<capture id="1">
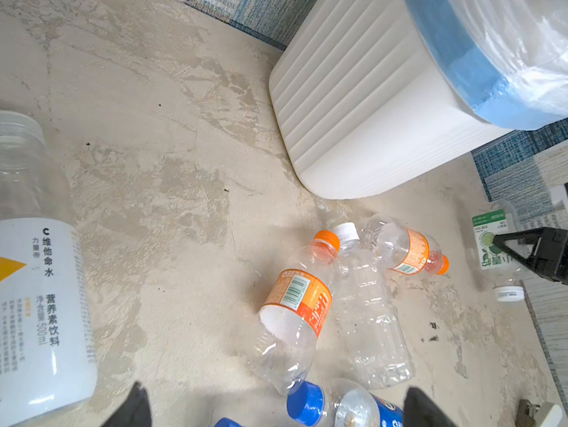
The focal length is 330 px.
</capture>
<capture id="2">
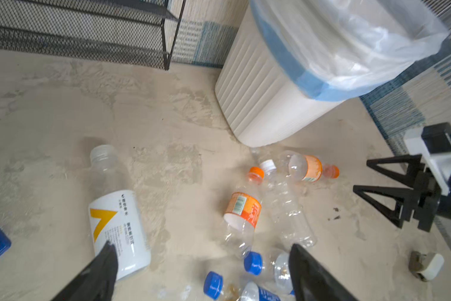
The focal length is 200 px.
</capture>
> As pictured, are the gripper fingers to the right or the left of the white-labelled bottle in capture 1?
right
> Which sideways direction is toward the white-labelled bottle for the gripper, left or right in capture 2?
left
